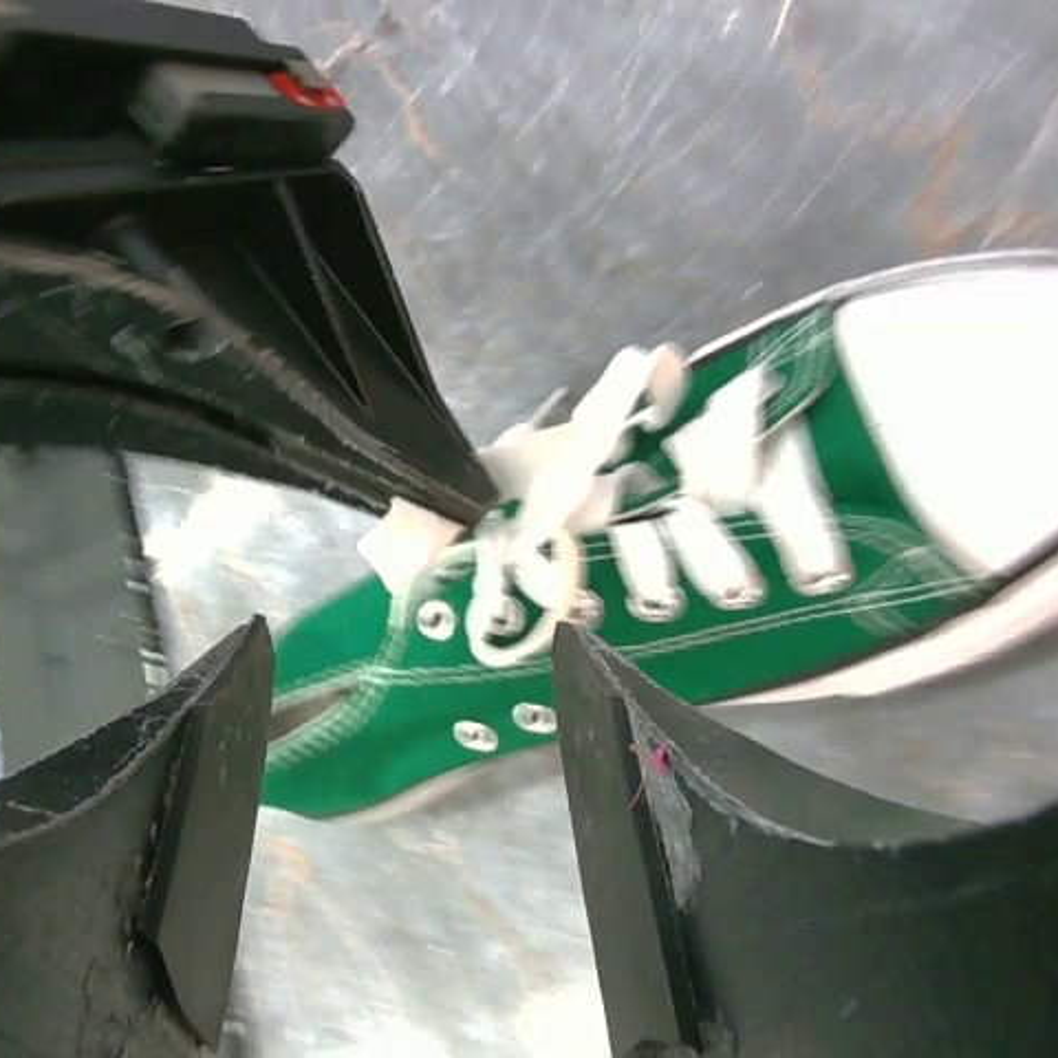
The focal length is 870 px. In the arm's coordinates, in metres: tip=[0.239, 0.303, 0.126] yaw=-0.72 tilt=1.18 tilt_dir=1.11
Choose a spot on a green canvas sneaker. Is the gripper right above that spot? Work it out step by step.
Green canvas sneaker: pixel (847, 501)
Spot straight below the gripper: (534, 670)
Error right in the image ≈ 0.066 m
Error up in the image ≈ 0.033 m
Image right, in the arm's axes = (cos(yaw), sin(yaw)) = (cos(-0.72), sin(-0.72)) = (0.752, -0.659)
Image up, in the arm's axes = (-sin(yaw), cos(yaw)) = (0.659, 0.752)
Move = error right × image right + error up × image up = 0.066 × (0.752, -0.659) + 0.033 × (0.659, 0.752) = (0.071, -0.019) m
New position = tip + move = (0.239, 0.303) + (0.071, -0.019) = (0.310, 0.284) m
Distance to move = √(0.071² + (-0.019)²) = 0.073 m
Lined up (within 0.02 m)? 0.073 ≥ 0.02, so no
